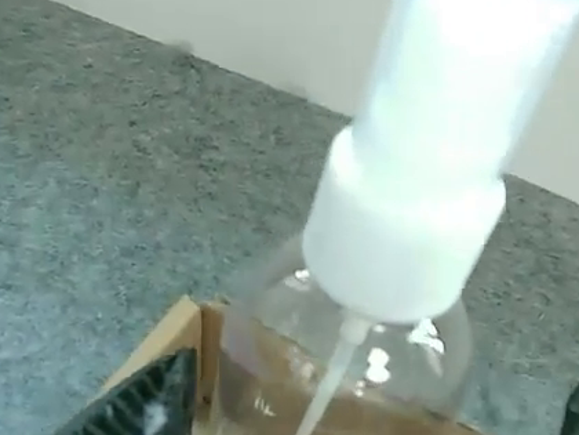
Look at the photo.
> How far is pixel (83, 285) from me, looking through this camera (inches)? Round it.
roughly 8 in
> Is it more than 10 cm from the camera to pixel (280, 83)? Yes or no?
yes
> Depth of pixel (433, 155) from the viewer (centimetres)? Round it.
roughly 7 cm
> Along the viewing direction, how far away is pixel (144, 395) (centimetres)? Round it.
roughly 10 cm
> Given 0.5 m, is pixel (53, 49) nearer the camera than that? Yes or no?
yes
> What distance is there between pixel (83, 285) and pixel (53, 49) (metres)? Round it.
roughly 0.14 m
